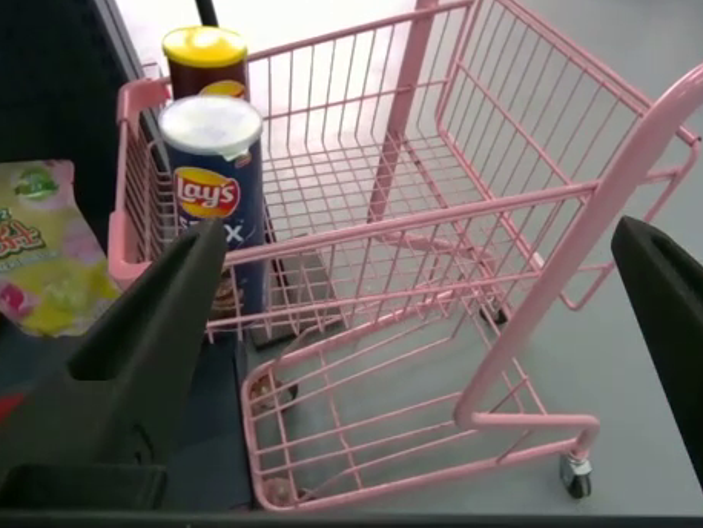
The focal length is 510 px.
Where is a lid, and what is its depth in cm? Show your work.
Pixel: (200, 46)
Opposite edges: (163, 46), (246, 46)
Span in pixels = 246 − 163 = 83 px
Actual span ≈ 6.7 cm
Distance = focal length × actual span ÷ span in pixels = 510 × 6.7 ÷ 83 = 41.2 cm
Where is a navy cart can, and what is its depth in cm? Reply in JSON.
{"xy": [211, 123], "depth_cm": 34.2}
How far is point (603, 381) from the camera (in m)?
1.156
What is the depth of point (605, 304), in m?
1.283
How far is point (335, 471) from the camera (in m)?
0.960
